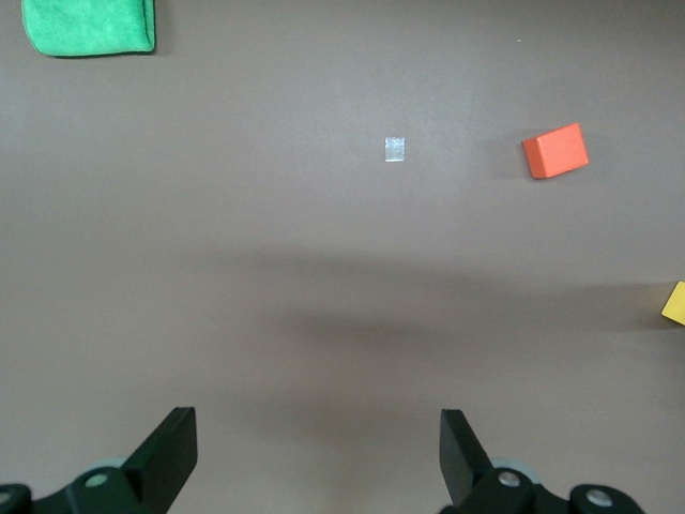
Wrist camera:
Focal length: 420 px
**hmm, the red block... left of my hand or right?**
Right.

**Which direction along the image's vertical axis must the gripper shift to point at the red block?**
Up.

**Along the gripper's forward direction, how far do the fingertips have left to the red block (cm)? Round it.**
33 cm.

